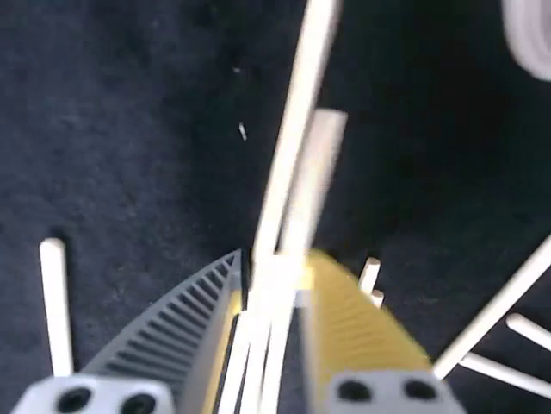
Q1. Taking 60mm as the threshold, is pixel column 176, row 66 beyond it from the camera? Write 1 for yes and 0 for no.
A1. 1

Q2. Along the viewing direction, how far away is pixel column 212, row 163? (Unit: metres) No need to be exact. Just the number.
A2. 0.10

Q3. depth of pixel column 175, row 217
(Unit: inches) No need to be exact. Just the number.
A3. 4

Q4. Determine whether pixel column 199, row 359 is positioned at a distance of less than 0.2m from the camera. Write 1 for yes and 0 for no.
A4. 1

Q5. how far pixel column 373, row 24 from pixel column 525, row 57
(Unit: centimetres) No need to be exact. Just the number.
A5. 4

